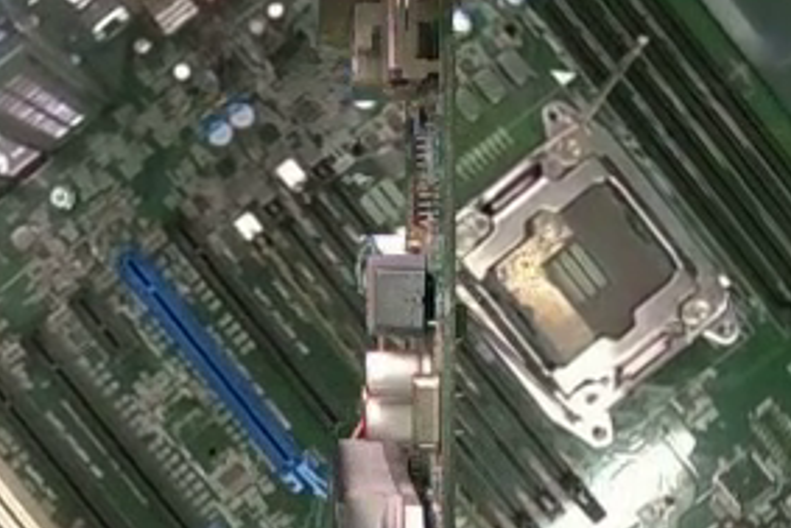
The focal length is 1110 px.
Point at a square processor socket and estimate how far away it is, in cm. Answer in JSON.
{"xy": [591, 286], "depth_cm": 37.2}
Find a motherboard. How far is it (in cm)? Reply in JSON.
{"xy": [714, 395], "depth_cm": 37.5}
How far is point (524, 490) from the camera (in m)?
0.37
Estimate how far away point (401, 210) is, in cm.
37.4
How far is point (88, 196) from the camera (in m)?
0.37
